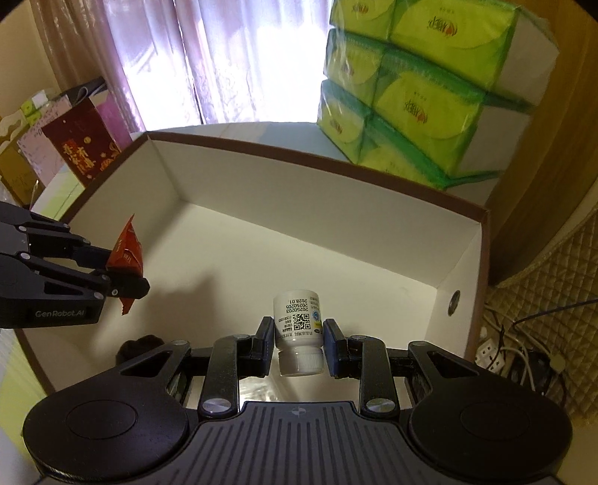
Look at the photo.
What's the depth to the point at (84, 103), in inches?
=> 9.7 inches
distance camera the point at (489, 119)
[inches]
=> 6.1 inches
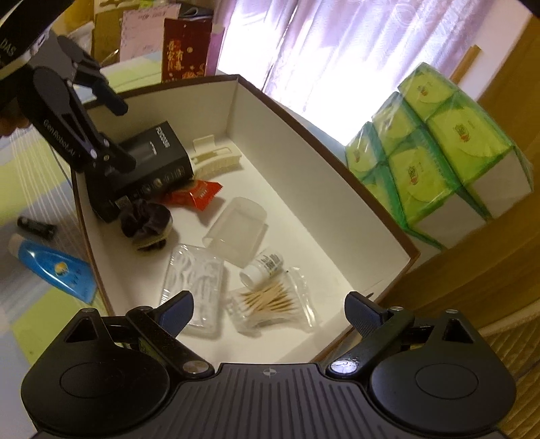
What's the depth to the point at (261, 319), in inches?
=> 9.2 inches
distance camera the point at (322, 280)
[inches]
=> 11.6 inches
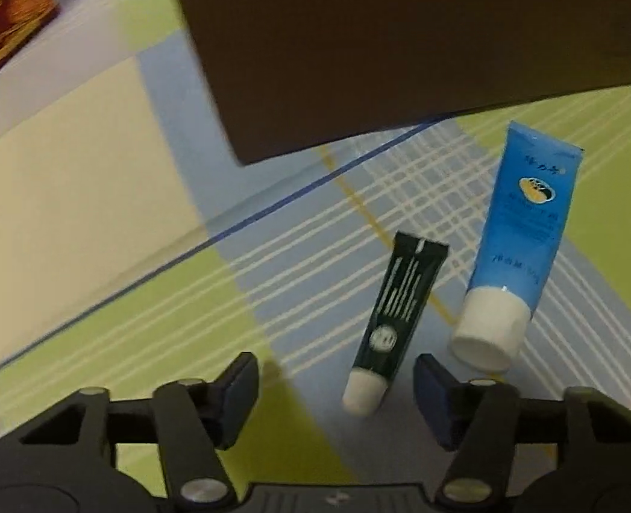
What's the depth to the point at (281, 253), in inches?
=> 7.5 inches
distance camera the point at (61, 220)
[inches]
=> 8.2 inches
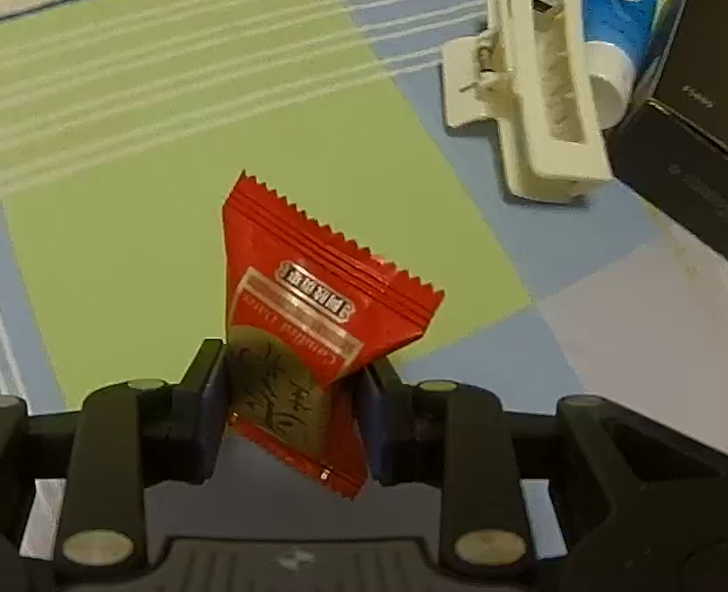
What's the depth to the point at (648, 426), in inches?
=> 3.6 inches
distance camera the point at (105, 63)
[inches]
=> 7.8 inches
